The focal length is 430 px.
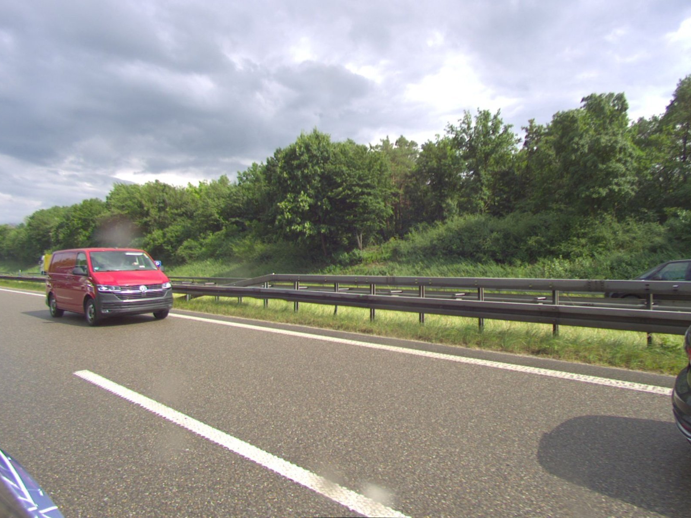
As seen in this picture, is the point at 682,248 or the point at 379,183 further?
the point at 379,183

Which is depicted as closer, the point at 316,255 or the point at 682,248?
the point at 682,248

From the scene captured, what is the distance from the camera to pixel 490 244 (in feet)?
114

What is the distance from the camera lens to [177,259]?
2789 inches

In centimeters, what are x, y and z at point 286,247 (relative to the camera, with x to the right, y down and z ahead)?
(-754, -141, 5487)

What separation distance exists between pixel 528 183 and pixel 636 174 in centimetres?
1249

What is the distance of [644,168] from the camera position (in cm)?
3398

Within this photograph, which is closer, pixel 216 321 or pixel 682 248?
pixel 216 321

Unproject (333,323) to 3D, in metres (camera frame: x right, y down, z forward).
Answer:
(-0.26, 1.41, 9.64)

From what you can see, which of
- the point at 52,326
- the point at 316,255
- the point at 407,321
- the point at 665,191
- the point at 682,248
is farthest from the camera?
the point at 316,255

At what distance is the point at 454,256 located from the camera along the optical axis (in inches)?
1452

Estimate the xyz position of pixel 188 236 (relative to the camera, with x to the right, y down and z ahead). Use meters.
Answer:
(-26.42, -3.70, 73.15)

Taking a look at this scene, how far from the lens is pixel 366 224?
44.1 metres

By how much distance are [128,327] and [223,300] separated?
147 inches

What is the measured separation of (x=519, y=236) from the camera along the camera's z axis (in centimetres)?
3339

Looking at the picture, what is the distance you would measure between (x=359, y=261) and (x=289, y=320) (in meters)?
33.7

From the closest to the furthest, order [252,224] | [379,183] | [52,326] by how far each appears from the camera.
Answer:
[52,326] → [379,183] → [252,224]

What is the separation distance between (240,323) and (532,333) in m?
7.46

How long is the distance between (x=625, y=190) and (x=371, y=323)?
28505mm

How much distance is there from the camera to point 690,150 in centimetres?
4183

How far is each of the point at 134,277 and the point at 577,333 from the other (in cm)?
1098

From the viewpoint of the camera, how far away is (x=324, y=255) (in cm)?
4848

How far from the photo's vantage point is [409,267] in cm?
3903
